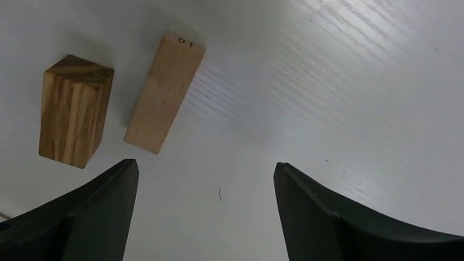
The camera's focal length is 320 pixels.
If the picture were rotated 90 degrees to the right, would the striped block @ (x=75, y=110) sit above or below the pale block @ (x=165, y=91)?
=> above
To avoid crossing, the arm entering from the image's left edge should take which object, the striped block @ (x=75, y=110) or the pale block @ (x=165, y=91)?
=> the striped block
